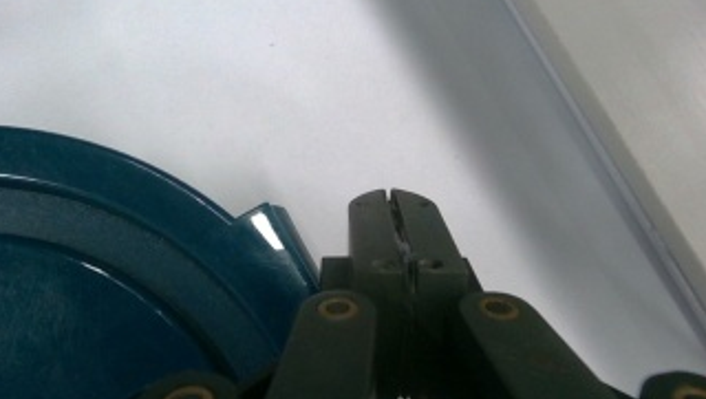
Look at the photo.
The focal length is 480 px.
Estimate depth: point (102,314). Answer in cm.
8.4
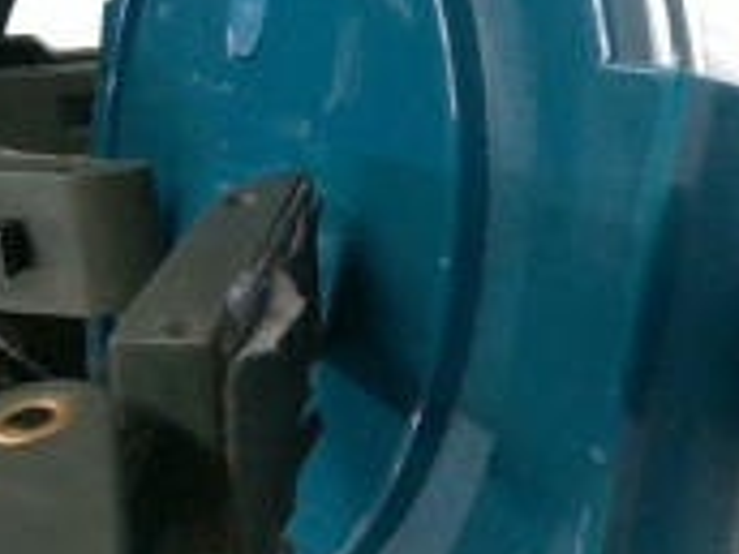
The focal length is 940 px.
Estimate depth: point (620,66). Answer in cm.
7.2
